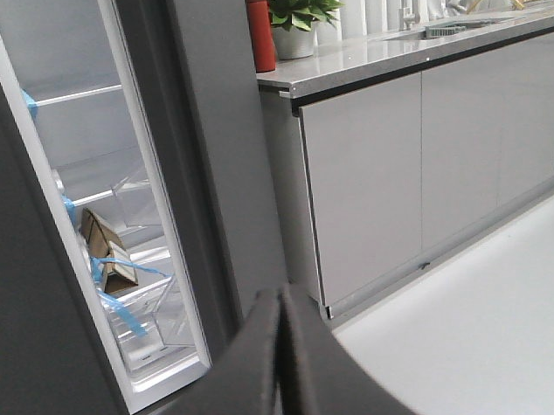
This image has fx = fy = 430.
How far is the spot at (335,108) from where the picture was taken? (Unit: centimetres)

119.6 centimetres

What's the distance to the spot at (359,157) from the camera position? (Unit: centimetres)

130.3 centimetres

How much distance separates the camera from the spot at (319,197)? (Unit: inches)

49.1 inches

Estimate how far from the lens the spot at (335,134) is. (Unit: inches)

47.9 inches

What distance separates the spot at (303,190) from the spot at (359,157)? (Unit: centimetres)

20.8 centimetres

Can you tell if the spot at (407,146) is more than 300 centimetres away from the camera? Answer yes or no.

No

